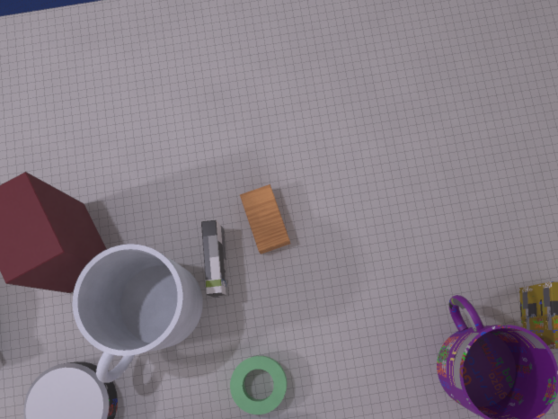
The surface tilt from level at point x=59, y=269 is 90°.
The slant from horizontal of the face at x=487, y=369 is 0°.
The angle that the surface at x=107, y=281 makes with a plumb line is 2°.
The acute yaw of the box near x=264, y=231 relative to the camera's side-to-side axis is 71°.
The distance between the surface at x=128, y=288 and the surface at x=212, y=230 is 12 centimeters.
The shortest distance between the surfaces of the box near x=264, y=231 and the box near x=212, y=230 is 3 centimeters.
